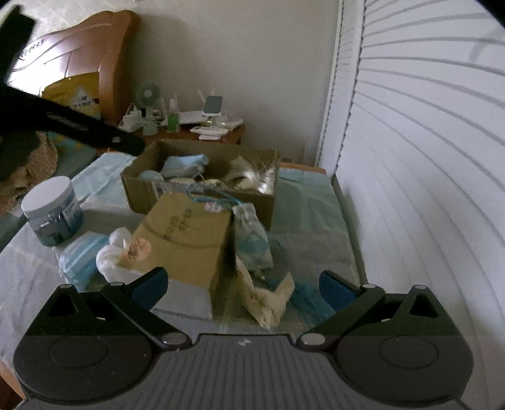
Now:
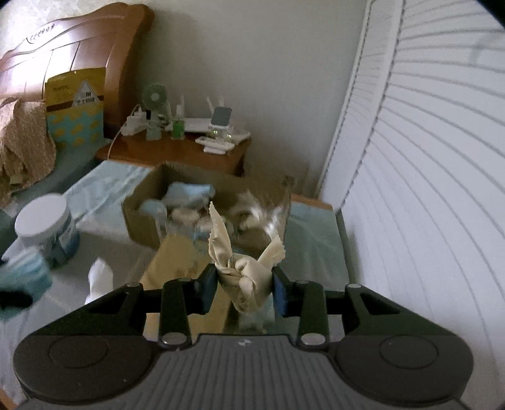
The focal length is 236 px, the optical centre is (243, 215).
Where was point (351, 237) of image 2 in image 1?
[347, 195]
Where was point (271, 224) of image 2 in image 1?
[264, 184]
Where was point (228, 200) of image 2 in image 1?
[223, 169]
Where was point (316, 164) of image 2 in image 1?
[311, 143]
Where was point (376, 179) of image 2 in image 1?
[362, 134]
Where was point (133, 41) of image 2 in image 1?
[123, 44]
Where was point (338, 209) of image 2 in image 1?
[333, 173]
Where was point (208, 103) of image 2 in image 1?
[200, 96]
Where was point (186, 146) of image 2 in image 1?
[182, 136]
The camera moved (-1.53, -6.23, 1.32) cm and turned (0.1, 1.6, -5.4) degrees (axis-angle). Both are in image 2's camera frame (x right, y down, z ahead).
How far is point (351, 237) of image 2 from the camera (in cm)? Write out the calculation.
Same point in image 1: (347, 195)
Lens distortion: too large to triangulate
Depth ≈ 41.4 cm
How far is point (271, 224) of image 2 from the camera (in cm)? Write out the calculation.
Same point in image 1: (264, 184)
Lens distortion: small
Without the rotation = (264, 184) rotated by (-0.1, -1.6, 5.4) degrees = (260, 186)
Shift in y = 186 − 224 = -38 px
Pixels from centre = 186 − 215 = -29 px
Depth = (focal length × move down − pixels from centre × move ahead) ÷ shift = (236 × (-6.23) − (-29) × 1.32) ÷ (-38) = (-1470.28 − (-38.28)) ÷ (-38) = -1432 ÷ (-38) = 37.7 cm
